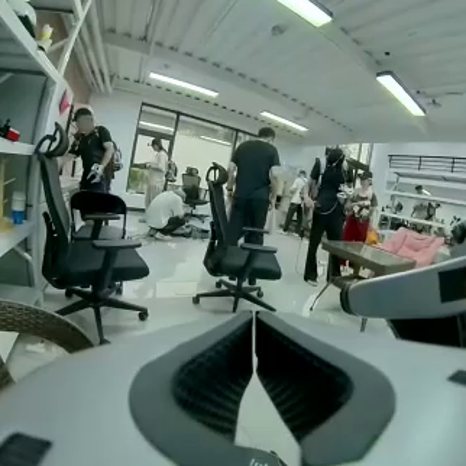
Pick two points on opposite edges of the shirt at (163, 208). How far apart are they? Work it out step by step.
True span ≈ 56.3 cm
Opposite edges: (146, 219), (180, 199)
Apparent span = √((180 - 146)² + (219 - 199)²) = 39 px
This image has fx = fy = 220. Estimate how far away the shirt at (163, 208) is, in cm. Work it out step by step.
Distance = focal length · true span / apparent span = 220 · 56.3 / 39 = 317.6 cm
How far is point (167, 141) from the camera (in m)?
4.807
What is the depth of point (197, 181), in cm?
499.1
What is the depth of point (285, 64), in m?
2.839
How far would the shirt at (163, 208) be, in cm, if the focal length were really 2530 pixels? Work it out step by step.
Distance = focal length · true span / apparent span = 2530 · 56.3 / 39 = 3652.3 cm
